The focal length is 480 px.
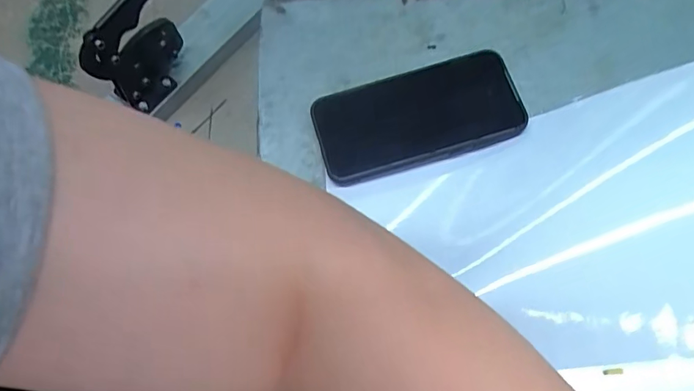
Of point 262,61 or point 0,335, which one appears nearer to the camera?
point 0,335

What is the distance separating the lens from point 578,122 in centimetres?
38.5

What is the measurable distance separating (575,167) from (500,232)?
88mm

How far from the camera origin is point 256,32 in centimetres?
86.6

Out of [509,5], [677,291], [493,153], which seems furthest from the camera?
[509,5]

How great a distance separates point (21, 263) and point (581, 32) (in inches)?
17.93

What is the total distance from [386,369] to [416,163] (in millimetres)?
227

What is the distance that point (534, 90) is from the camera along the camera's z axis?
0.407 m

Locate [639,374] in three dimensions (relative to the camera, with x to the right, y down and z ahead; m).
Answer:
(0.194, 0.119, 0.317)

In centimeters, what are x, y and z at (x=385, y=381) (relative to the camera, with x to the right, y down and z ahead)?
(1.4, 6.7, 17.2)

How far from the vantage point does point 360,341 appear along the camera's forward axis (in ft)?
0.560

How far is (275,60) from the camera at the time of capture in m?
0.404

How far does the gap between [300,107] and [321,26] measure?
7.9cm

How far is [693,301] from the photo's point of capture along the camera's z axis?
12.28 inches

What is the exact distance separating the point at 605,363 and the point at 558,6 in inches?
12.27

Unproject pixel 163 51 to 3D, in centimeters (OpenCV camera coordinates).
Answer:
(-30.5, -23.9, 79.4)

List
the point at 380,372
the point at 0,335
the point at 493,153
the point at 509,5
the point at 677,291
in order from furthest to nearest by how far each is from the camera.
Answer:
the point at 509,5
the point at 493,153
the point at 677,291
the point at 380,372
the point at 0,335

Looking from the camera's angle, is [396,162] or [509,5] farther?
[509,5]

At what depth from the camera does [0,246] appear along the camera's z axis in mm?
119

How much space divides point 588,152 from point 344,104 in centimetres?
20.6

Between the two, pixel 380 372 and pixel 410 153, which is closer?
pixel 380 372

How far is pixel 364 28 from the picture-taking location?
0.414 metres

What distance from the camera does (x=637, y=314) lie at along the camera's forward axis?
0.319 m
